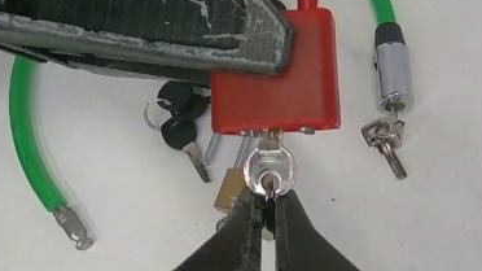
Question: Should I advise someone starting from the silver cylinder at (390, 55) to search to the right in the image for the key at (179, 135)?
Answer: no

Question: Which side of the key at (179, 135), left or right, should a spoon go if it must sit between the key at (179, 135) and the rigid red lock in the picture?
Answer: right

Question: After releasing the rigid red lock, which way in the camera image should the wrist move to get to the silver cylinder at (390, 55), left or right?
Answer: right

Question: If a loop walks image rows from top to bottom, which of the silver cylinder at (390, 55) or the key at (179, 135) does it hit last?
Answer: the key

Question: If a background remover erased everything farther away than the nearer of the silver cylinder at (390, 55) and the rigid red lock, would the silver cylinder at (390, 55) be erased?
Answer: yes

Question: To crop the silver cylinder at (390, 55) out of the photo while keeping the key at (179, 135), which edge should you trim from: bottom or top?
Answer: top

